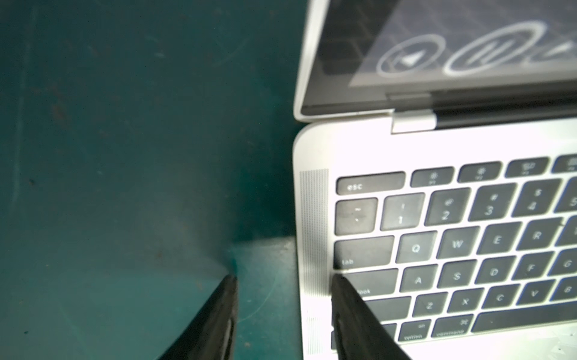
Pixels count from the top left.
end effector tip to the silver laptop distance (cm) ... 8.4
